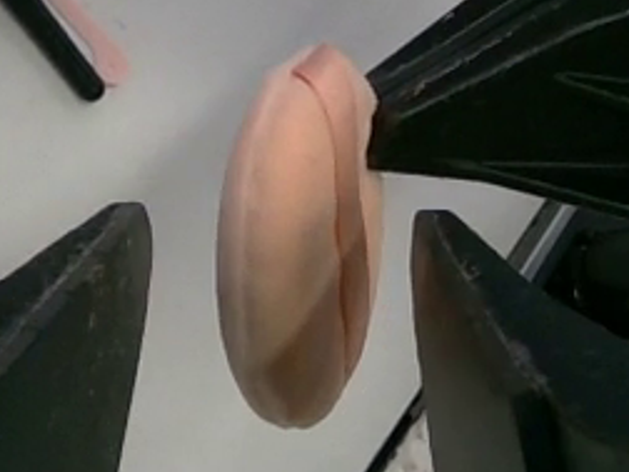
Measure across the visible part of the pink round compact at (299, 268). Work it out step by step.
Physical size ≈ 5.6 cm
Endpoints: (299, 58), (299, 425)
Size in pixels = 425 - 58 = 367 px
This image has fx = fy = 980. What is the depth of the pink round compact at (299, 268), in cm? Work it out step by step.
Depth = focal length · physical size / size in pixels = 980 · 5.6 / 367 = 15.0 cm
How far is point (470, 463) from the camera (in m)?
0.100
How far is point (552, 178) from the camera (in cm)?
18.8
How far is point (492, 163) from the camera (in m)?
0.179
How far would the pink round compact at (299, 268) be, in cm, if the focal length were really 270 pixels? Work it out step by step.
Depth = focal length · physical size / size in pixels = 270 · 5.6 / 367 = 4.1 cm
